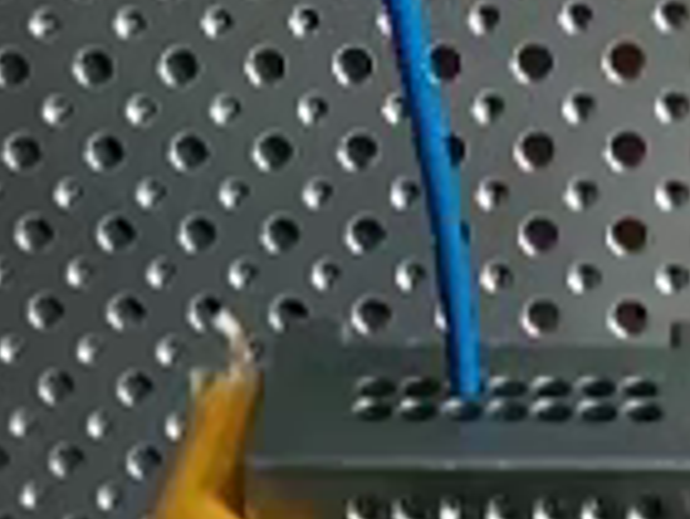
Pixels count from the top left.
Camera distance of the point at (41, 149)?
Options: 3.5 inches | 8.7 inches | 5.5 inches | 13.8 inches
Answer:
13.8 inches
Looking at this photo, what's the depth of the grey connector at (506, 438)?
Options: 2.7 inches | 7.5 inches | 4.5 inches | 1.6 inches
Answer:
4.5 inches
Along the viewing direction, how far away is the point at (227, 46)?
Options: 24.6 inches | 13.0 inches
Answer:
13.0 inches
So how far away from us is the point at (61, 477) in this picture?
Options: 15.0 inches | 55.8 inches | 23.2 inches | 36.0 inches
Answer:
15.0 inches
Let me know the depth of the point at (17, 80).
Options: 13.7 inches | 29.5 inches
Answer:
13.7 inches
